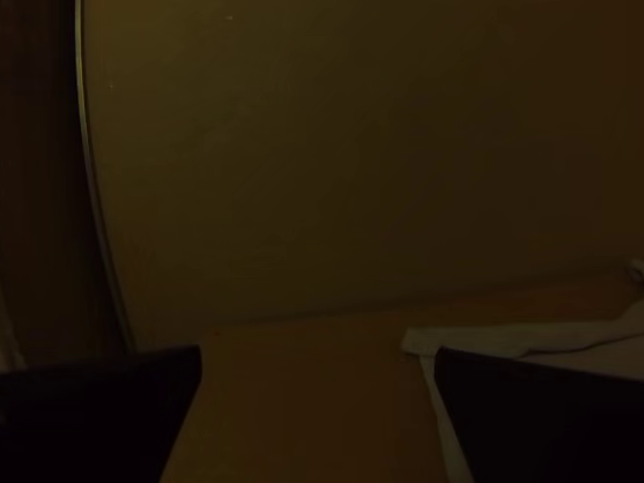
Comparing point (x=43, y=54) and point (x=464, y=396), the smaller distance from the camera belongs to point (x=464, y=396).
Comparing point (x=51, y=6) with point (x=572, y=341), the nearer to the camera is point (x=572, y=341).
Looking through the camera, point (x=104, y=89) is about 550 mm away.
